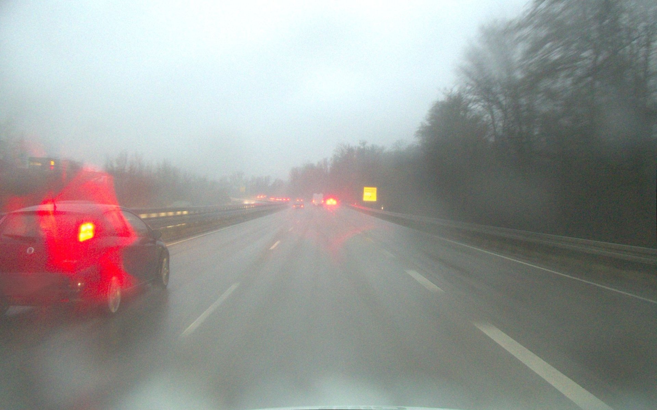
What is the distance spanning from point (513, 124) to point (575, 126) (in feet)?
13.4

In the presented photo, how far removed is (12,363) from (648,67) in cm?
2013

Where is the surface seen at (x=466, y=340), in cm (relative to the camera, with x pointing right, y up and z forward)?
(149, -149, 620)

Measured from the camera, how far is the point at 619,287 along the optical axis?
1079cm

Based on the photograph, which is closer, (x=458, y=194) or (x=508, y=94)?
(x=508, y=94)

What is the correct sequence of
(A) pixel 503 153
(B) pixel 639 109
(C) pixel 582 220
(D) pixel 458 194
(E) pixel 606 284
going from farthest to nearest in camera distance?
1. (D) pixel 458 194
2. (A) pixel 503 153
3. (C) pixel 582 220
4. (B) pixel 639 109
5. (E) pixel 606 284

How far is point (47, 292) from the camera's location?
543 centimetres

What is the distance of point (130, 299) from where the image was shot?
26.0 ft

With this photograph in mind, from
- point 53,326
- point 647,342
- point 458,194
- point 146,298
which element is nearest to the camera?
point 53,326

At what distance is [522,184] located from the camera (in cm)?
2874

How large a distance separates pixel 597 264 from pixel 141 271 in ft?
43.3

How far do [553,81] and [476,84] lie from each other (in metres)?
5.92

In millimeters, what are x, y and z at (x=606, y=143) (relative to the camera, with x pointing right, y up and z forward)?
(9609, 1957, 19470)

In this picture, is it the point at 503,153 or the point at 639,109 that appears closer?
the point at 639,109

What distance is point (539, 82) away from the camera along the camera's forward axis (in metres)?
21.6

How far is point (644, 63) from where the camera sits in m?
18.7

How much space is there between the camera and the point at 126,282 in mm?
8063

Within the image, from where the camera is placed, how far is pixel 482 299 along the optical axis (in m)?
8.70

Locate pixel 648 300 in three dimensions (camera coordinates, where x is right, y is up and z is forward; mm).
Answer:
(5420, -1627, 9505)

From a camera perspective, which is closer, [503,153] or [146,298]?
[146,298]

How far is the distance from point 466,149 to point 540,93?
1426 cm

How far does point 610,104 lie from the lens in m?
19.3

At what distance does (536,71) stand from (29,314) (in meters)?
19.7
